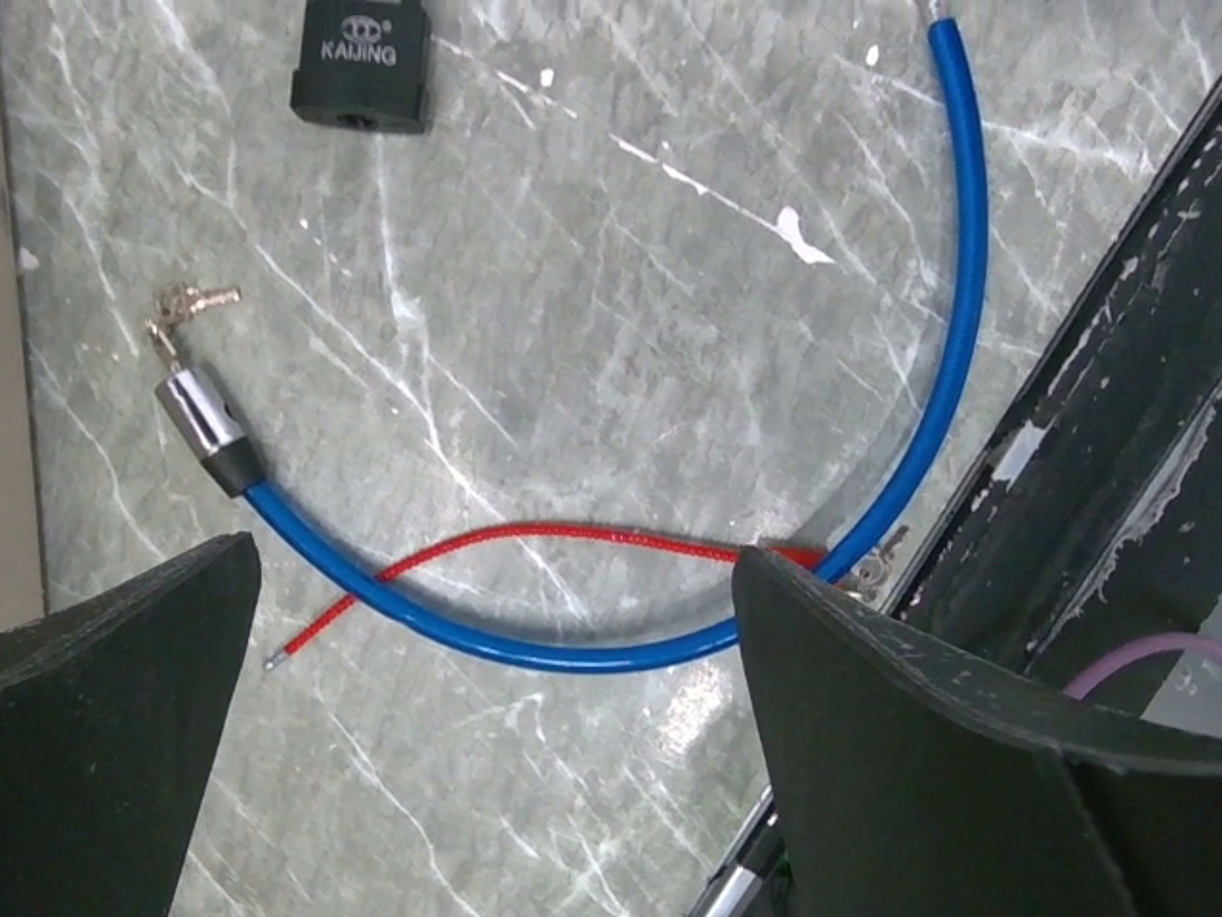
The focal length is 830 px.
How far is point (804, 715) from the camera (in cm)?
11.2
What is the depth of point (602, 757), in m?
0.400
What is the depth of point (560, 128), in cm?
36.9
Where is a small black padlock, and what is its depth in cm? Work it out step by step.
Pixel: (365, 37)
Endpoints: (300, 61), (424, 67)
Span in the image = √((424 - 300)² + (67 - 61)²) = 124 px
True span ≈ 5.2 cm
Distance from the camera = focal length × true span / span in the image = 830 × 5.2 / 124 = 34.8 cm
